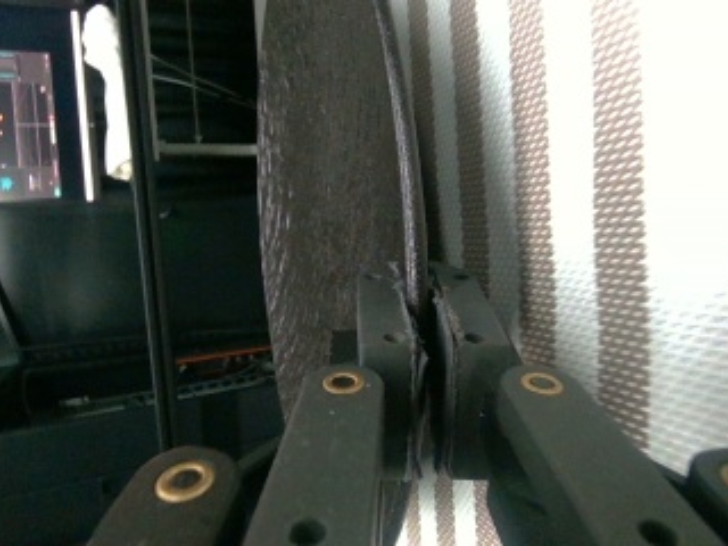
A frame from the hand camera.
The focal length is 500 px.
Pixel (187, 119) is at a depth of 1.6 metres.
The placemat @ (615, 228) is at a depth of 0.1 metres.
Pixel (208, 294) is at a depth of 1.3 metres.
Pixel (162, 105) is at a depth of 1.6 metres.
Pixel (262, 340) is at a depth of 1.5 metres.
Pixel (37, 312) is at a depth of 1.3 metres.
